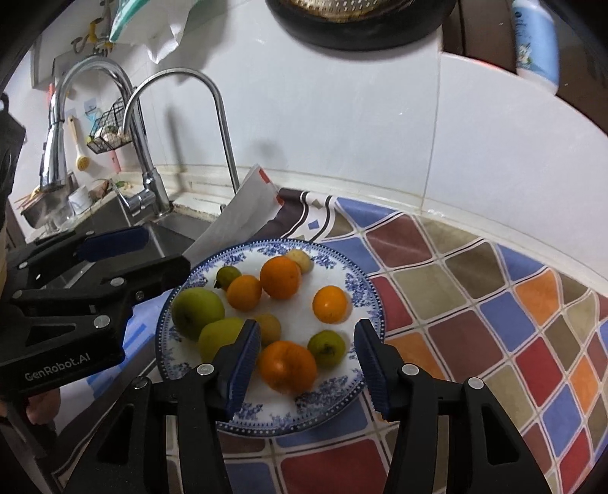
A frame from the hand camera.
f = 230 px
Give the depth of the surface at <175, 245> relative to the camera. A rough figure will do.
=> 360 mm
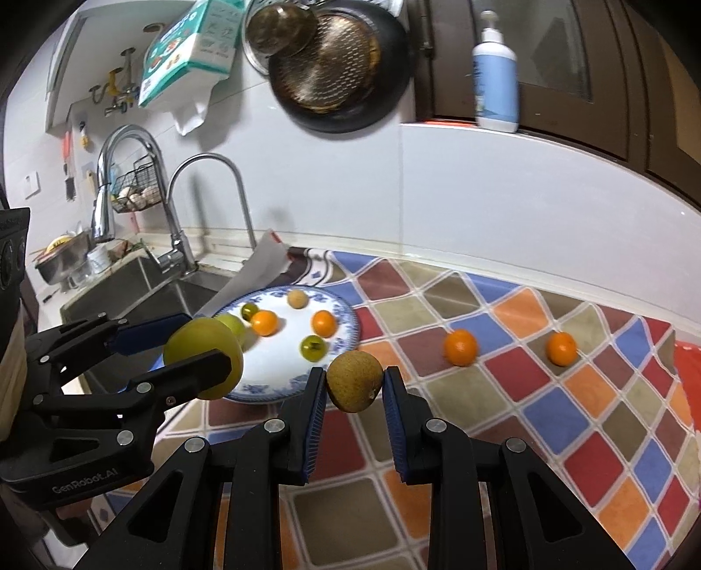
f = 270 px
Give the depth of the surface at <451, 425> relative to the camera. A rough figure will do.
=> 79 mm
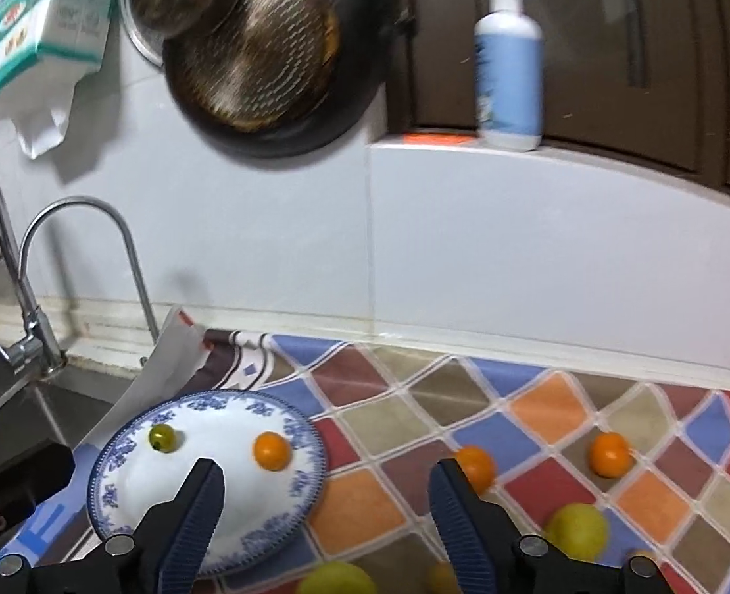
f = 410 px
Give the depth of the surface at <540, 195> relative to the camera. A rough figure will do.
=> 346 mm
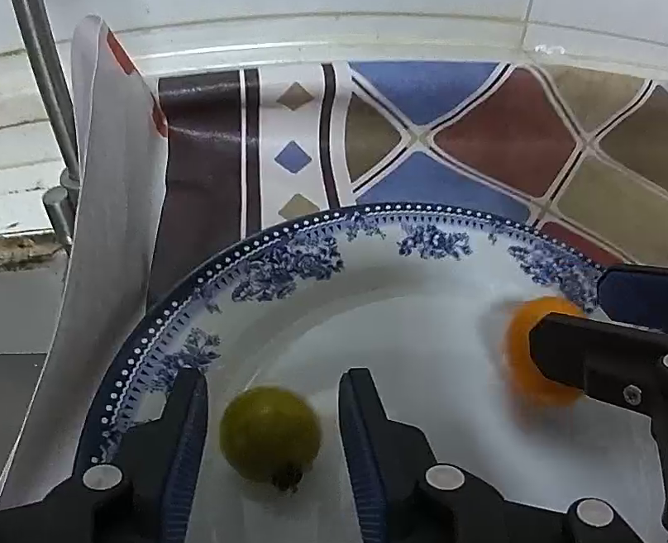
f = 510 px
Give the depth of the surface at <327, 402> relative to the camera. A rough figure will do.
=> 160 mm
